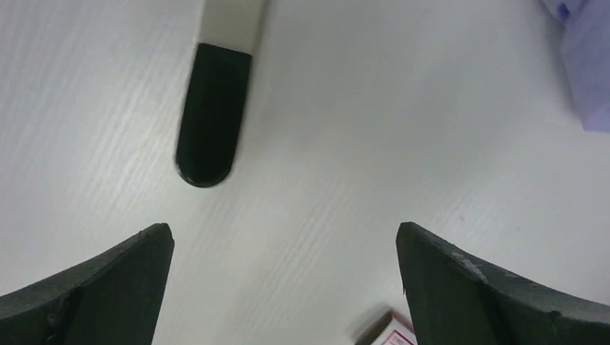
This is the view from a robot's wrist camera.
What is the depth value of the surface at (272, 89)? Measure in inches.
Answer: Depth: 9.1in.
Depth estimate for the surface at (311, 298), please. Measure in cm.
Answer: About 27.4cm.
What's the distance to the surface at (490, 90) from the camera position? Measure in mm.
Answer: 249mm or so.
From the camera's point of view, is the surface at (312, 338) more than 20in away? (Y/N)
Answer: N
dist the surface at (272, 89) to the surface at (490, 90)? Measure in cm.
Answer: They're about 13.4cm apart.
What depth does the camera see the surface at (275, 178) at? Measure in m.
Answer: Approximately 0.247m.
